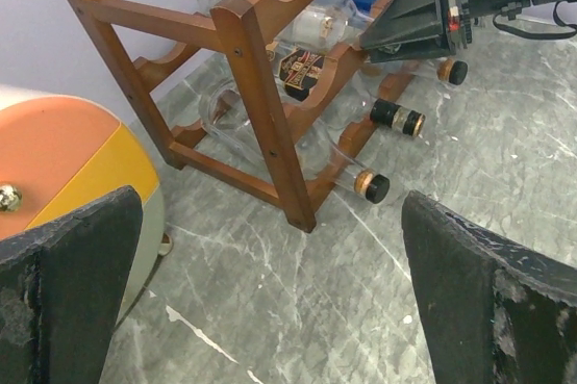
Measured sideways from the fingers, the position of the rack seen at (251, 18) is 2.1 centimetres to the left.
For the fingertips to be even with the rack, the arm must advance 17.8 centimetres.
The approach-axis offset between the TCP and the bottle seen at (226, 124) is 30.5 centimetres.
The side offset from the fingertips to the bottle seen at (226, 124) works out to 7.6 centimetres to the left.
